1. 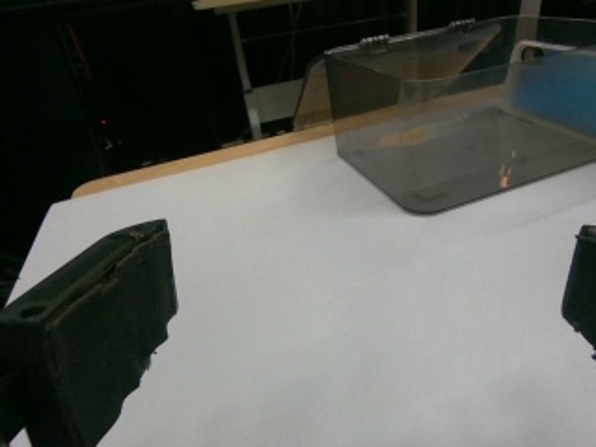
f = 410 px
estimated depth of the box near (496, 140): 27.7 centimeters
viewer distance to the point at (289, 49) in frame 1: 184.1 centimeters
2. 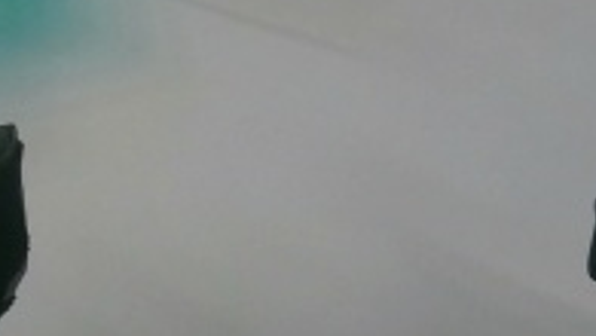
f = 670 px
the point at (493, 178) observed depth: 20.5 centimeters
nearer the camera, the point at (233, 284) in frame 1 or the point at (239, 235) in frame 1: the point at (233, 284) in frame 1
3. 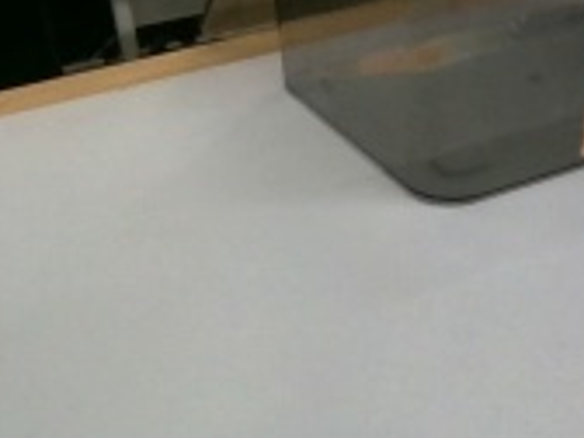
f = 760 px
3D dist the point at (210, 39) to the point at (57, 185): 22.3 centimeters
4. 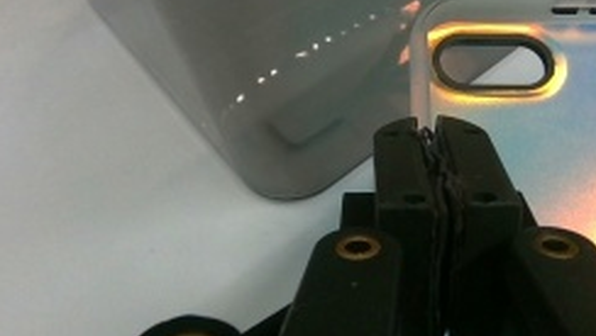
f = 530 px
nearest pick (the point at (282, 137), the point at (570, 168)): the point at (570, 168)
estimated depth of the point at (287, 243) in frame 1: 29.3 centimeters
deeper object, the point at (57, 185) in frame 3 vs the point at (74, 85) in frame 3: the point at (74, 85) in frame 3
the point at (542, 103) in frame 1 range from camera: 27.3 centimeters
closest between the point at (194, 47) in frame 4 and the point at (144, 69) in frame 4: the point at (194, 47) in frame 4
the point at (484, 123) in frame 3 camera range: 28.7 centimeters
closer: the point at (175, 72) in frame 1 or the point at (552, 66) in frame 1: the point at (552, 66) in frame 1
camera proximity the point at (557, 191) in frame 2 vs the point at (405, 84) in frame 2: the point at (557, 191) in frame 2
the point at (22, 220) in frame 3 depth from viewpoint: 32.1 centimeters
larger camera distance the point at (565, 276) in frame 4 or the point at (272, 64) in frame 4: the point at (272, 64) in frame 4
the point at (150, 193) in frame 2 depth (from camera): 20.5 centimeters
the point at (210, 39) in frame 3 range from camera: 53.2 centimeters
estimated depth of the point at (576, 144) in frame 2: 21.3 centimeters
